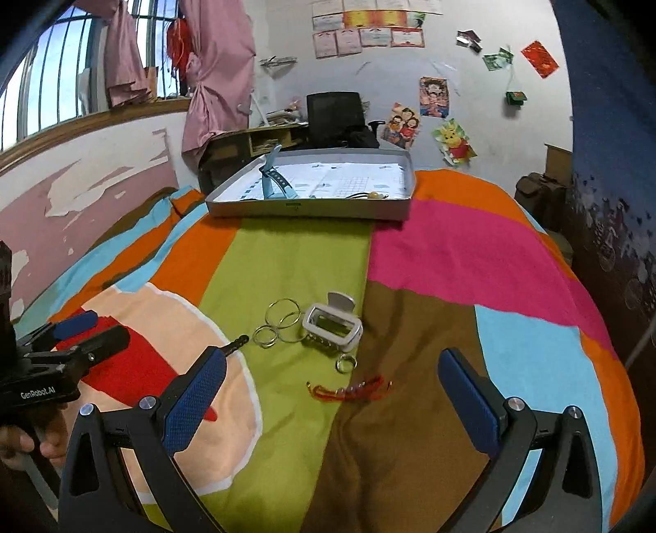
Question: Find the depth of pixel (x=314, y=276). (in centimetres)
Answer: Maybe 32.7 centimetres.

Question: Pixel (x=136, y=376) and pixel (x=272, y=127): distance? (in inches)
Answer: Around 56.4 inches, point to point.

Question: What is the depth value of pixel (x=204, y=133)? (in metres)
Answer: That's 1.068 metres.

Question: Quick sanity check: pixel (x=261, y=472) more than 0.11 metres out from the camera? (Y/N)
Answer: Y

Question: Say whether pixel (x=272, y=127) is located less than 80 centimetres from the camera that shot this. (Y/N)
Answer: N

